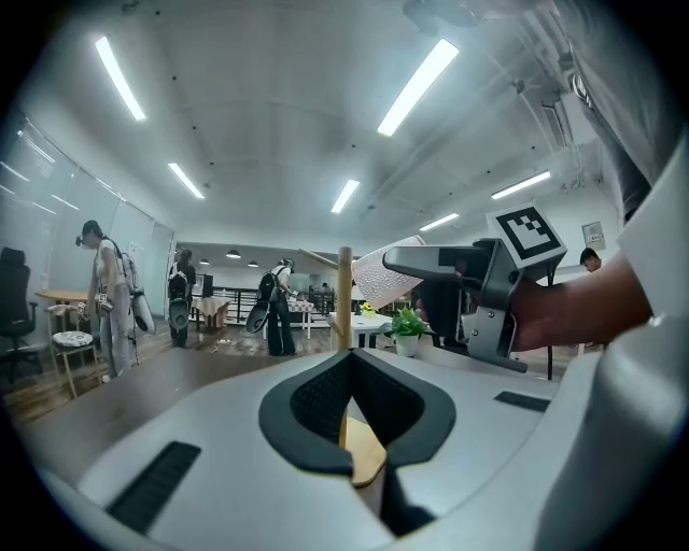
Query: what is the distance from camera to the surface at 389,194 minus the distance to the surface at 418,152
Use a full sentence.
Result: The camera's distance to the surface at 389,194 is greater than its distance to the surface at 418,152 by 4.1 ft.
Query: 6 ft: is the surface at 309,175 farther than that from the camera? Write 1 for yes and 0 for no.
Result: 1
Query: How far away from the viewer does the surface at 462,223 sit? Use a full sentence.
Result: The range from the camera to the surface at 462,223 is 14.2 ft.
